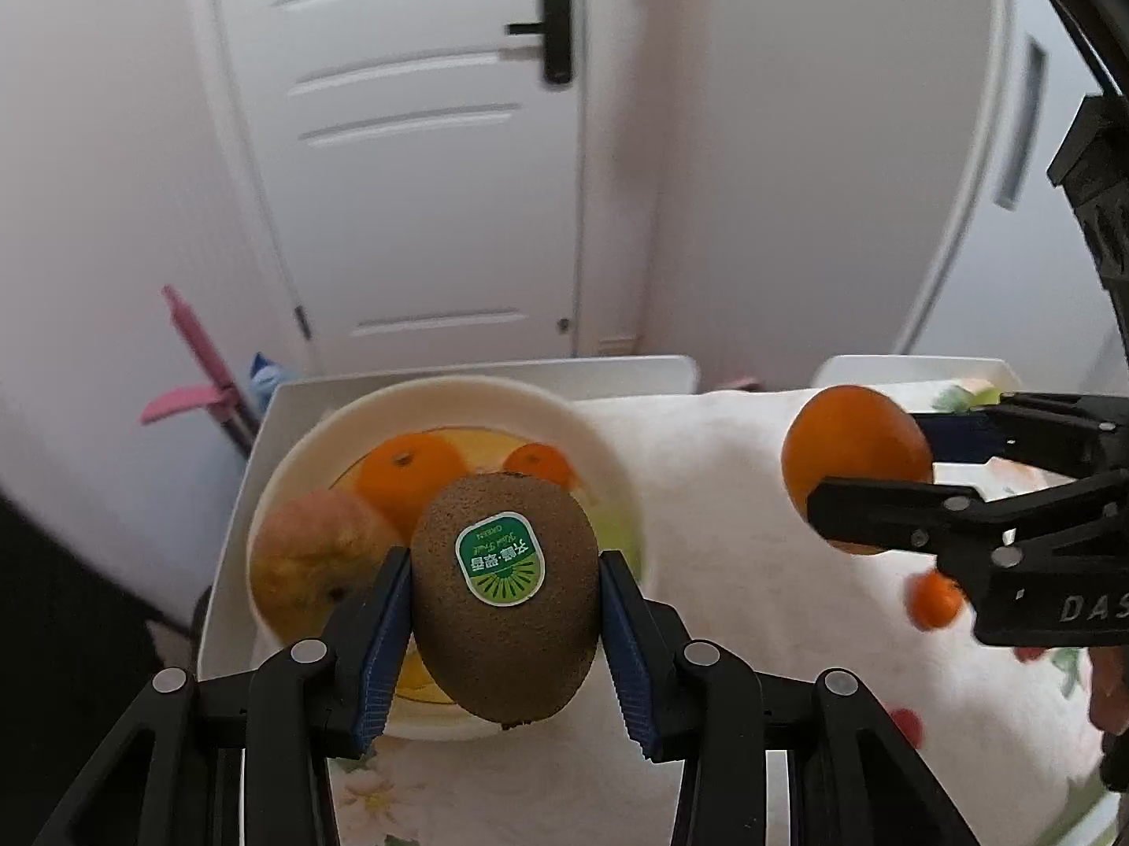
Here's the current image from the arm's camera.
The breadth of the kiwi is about 1.6 inches.
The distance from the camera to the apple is 6.4 inches.
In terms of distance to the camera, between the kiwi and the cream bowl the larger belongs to the cream bowl.
